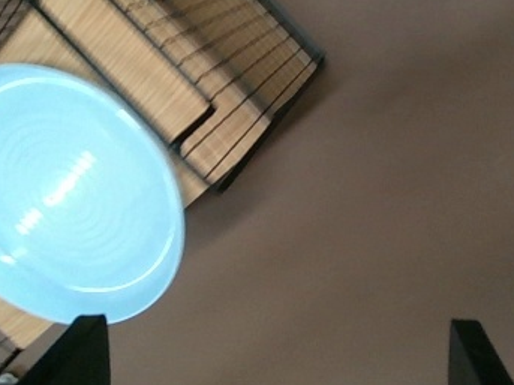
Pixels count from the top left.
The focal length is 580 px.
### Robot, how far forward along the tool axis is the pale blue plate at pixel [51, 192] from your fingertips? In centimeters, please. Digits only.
20.4

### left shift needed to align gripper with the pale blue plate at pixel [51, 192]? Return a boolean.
True

